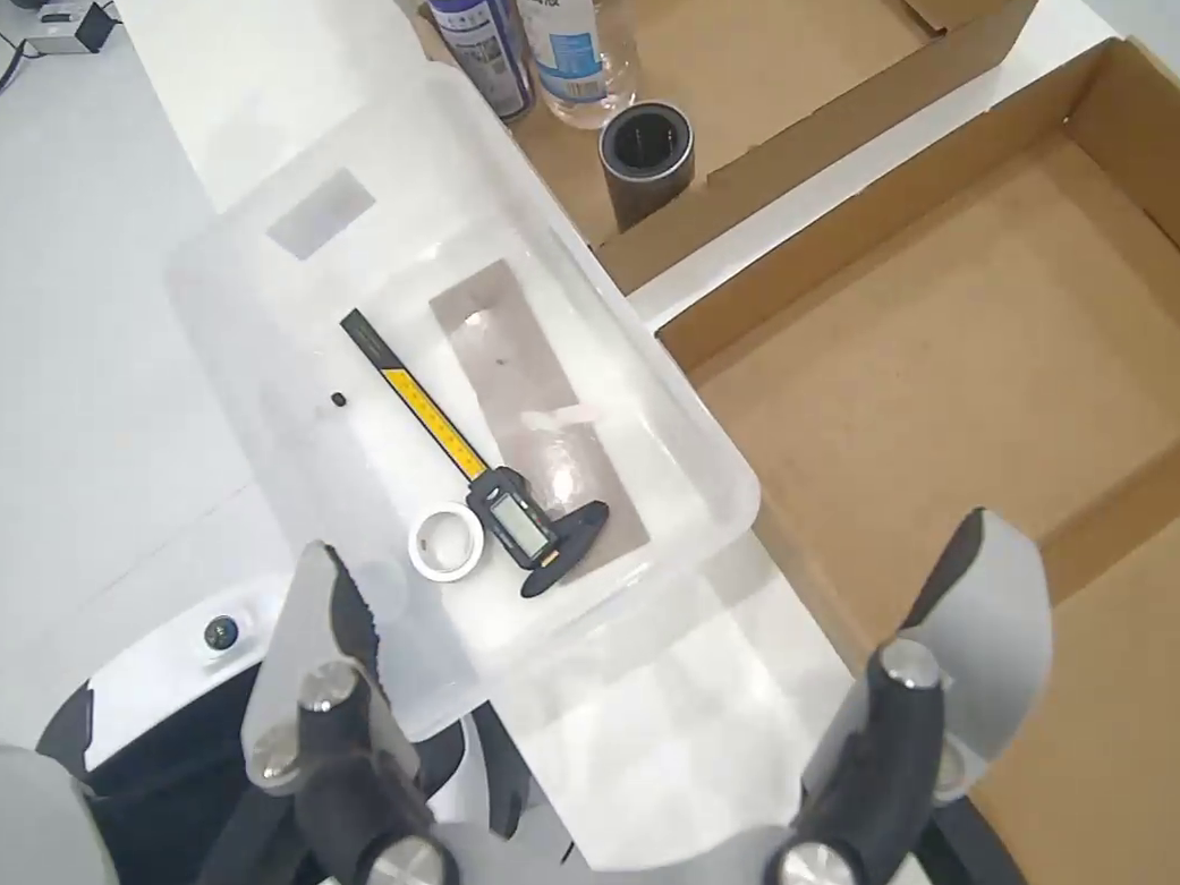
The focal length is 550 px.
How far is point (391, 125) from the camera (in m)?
0.286
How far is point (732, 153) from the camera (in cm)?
34.7
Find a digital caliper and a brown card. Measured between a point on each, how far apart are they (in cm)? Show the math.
Digital caliper: pixel (429, 417), depth ≈ 34.7 cm
Brown card: pixel (509, 350), depth ≈ 35.3 cm
Offset across the image ≈ 6.8 cm
Depth offset = 35.3 - 34.7 = 0.6 cm
Distance = sqrt(offset across the image^2 + depth offset^2) = sqrt(6.8^2 + 0.6^2) = 6.8 cm
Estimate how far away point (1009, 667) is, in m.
0.081
